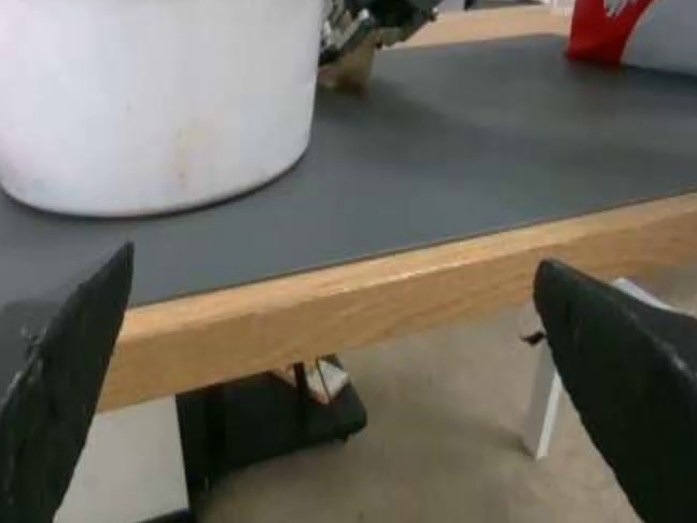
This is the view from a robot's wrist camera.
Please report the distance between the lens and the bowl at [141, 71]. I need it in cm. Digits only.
22.6
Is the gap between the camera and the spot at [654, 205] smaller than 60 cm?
Yes.
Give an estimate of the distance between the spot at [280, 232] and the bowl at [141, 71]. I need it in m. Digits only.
0.085
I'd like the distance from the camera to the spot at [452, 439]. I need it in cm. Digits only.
129.5
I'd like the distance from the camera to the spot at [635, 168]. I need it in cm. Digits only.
32.9
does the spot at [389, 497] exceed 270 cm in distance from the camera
No.
